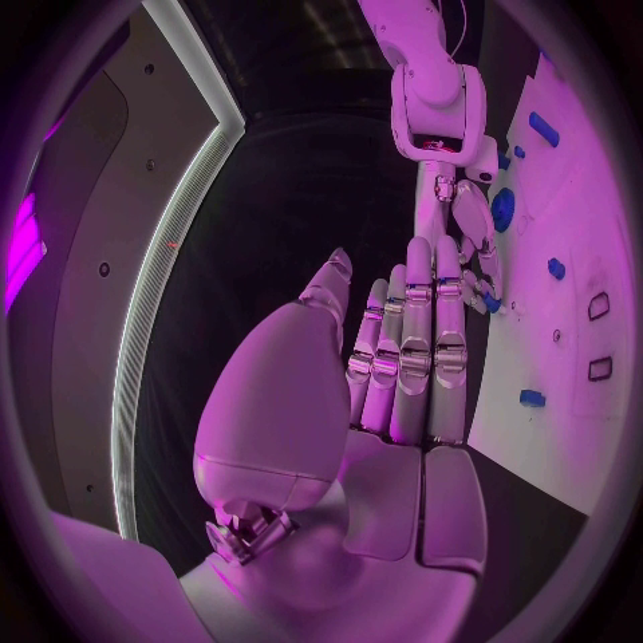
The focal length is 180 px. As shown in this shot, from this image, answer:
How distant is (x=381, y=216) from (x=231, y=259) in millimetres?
622

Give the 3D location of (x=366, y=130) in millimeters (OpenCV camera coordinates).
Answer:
(197, -720, 664)

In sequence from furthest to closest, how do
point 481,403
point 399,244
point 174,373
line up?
point 174,373 → point 399,244 → point 481,403

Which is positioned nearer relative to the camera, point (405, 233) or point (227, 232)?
point (405, 233)

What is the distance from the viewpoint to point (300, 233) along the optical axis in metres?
0.654

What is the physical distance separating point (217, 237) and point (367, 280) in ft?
2.377

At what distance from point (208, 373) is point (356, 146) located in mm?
996

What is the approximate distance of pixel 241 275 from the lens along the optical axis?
0.693m

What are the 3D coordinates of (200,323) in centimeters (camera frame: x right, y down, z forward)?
(-55.0, -0.1, 71.4)

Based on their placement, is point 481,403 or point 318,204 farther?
point 318,204

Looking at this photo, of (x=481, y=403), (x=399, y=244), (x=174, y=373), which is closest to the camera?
(x=481, y=403)

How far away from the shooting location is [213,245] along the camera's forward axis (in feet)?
2.544

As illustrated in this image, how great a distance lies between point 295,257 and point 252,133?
2.923ft

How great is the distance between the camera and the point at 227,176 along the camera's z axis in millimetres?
861

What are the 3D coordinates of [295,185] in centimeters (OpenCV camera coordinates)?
(-12.2, -47.3, 69.9)

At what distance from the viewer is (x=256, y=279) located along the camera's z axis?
0.671 m

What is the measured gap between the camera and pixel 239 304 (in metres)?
0.673

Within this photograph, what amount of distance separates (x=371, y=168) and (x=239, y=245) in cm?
61.2

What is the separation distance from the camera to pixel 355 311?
56.0cm

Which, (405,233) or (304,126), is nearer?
(405,233)

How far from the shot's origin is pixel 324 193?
65.6 cm

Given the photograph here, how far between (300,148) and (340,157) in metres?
0.223

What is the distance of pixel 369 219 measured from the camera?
597 millimetres
